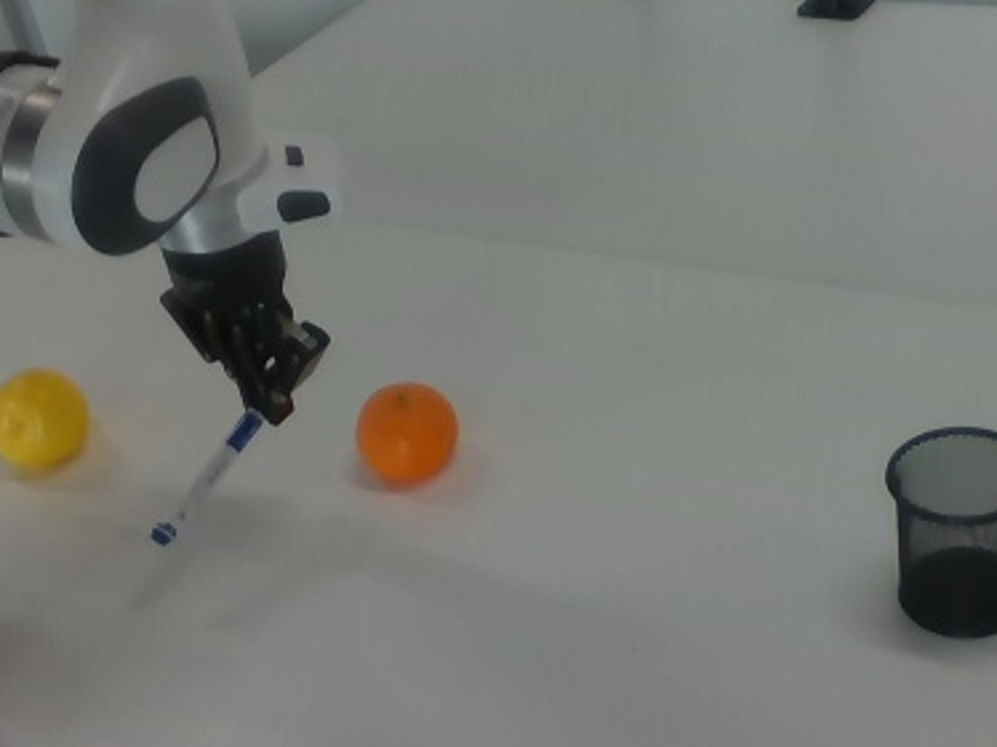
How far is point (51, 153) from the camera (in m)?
0.865
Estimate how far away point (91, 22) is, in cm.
89.4
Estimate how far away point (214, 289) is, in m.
1.036
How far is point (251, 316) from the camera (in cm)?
107.3
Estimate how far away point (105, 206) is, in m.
0.873
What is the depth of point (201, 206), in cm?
98.5
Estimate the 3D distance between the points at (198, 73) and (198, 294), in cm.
17.1
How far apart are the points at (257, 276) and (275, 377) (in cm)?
9.7
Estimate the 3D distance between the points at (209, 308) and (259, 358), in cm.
6.6
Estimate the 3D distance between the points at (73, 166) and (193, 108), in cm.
7.9
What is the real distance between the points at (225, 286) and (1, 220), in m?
0.167
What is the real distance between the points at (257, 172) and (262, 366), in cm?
16.2
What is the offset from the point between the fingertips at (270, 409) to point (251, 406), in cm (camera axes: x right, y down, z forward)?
-1.2, -0.2, -0.5
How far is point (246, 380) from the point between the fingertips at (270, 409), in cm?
3.2
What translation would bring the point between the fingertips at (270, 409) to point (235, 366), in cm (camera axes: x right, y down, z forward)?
-1.7, -3.1, -3.4
